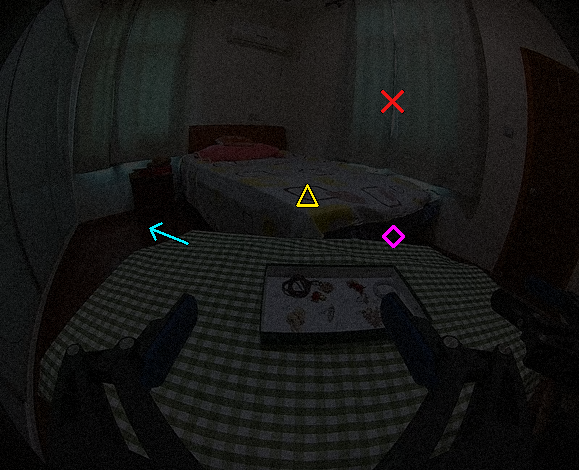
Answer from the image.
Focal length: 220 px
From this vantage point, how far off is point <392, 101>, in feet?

5.3 feet

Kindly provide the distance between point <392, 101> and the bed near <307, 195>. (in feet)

5.0 feet

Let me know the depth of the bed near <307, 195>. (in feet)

3.1 feet

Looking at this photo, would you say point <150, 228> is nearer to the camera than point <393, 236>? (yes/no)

no

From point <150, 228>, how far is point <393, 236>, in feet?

6.8 feet

